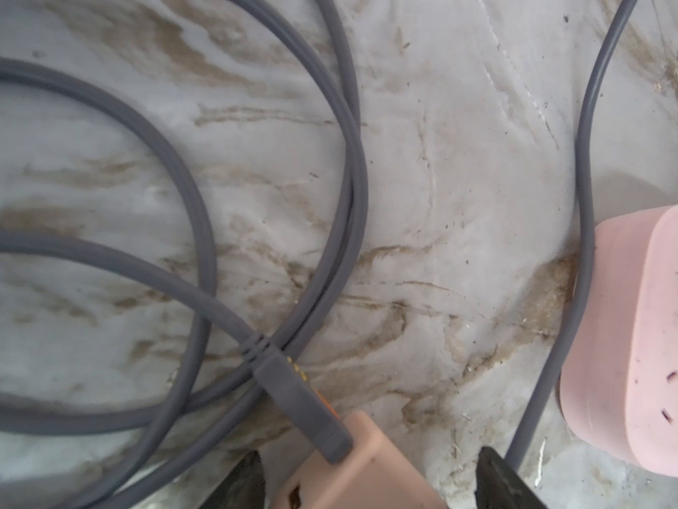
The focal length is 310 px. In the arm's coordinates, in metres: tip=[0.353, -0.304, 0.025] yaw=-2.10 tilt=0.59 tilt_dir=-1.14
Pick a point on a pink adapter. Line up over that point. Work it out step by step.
Pink adapter: pixel (667, 398)
Spot straight below the gripper: (368, 466)
Error right in the image ≈ 0.107 m
Error up in the image ≈ 0.014 m
Image right, in the arm's axes = (cos(yaw), sin(yaw)) = (cos(-2.10), sin(-2.10)) = (-0.505, -0.863)
Image up, in the arm's axes = (-sin(yaw), cos(yaw)) = (0.863, -0.505)
Move = error right · image right + error up · image up = 0.107 · (-0.505, -0.863) + 0.014 · (0.863, -0.505) = (-0.042, -0.099) m
New position = tip + move = (0.353, -0.304) + (-0.042, -0.099) = (0.311, -0.403) m
Distance to move = √((-0.042)² + (-0.099)²) = 0.108 m
Lined up to begin with (within 0.02 m)? 0.108 ≥ 0.02, so no
